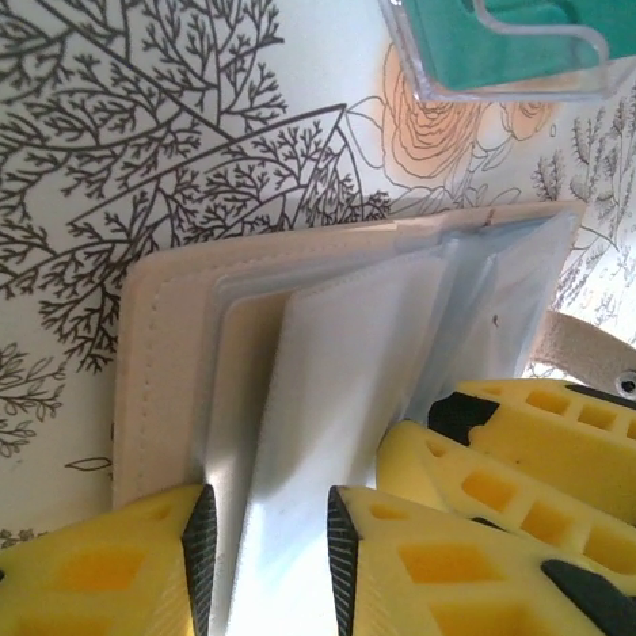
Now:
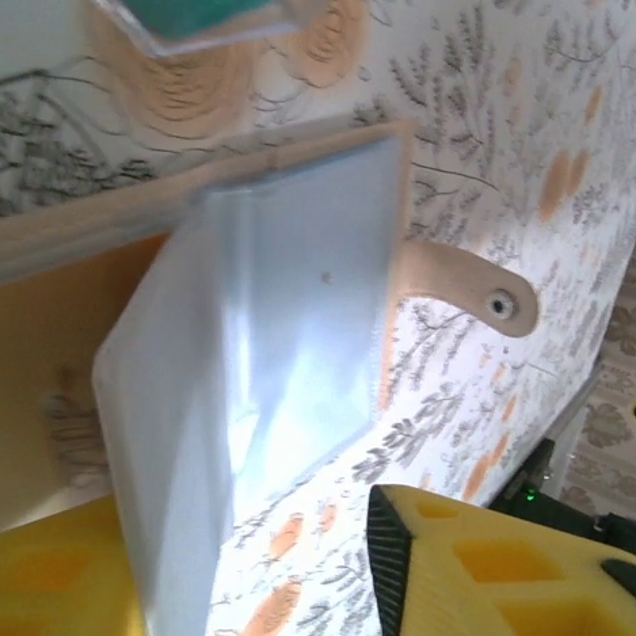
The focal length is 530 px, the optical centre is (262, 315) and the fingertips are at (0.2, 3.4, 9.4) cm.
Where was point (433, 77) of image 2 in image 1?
[599, 138]
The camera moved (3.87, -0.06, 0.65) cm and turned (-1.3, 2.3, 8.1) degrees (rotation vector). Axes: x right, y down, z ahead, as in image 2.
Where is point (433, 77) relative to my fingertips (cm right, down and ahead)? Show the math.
Same point in image 1: (599, 138)
Lens distortion: small
With the camera's turn undone = (599, 138) rotated by (1.3, -2.3, -8.1) degrees = (544, 85)
Parallax in x = 544 - 433 = 111 px
Pixels from centre = 544 - 262 = 282 px
Depth = (focal length * move right - pixels from centre * move ahead) / parallax = (530 * 3.87 - 282 * 0.65) / 111 = (2051.1 - 183.3) / 111 = 1867.8 / 111 = 16.8 cm
Right of the camera = (x - centre x) * depth / focal length = (433 - 262) * 16.8 / 530 = 5.4 cm
Down from the camera = (y - centre y) * depth / focal length = (77 - 315) * 16.8 / 530 = -7.5 cm
From the fingertips = (right, down, depth) - fingertips = (5.4, -7.5, 16.8) - (0.2, 3.4, 9.4) = (5.2, -10.9, 7.4) cm
Would closing now pinch that exact spot? no
